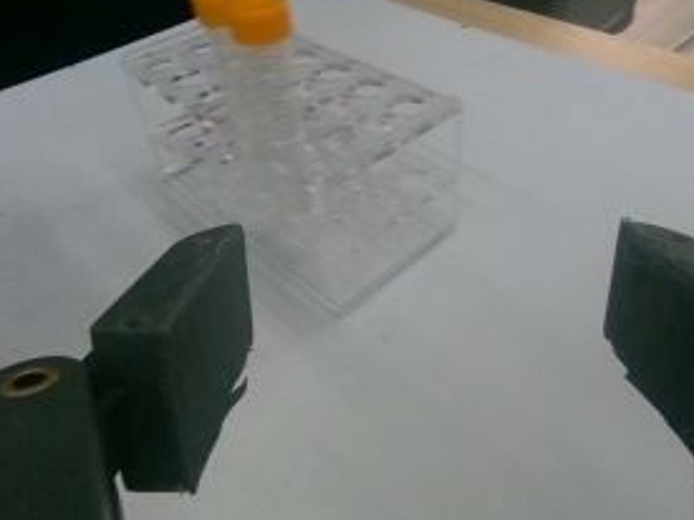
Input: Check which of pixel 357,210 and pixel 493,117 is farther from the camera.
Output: pixel 493,117
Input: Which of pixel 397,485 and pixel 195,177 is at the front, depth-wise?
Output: pixel 397,485
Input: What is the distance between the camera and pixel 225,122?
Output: 237 mm
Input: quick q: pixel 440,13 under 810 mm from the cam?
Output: yes
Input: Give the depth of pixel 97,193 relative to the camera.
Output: 326 mm
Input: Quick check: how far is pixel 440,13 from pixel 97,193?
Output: 366 mm
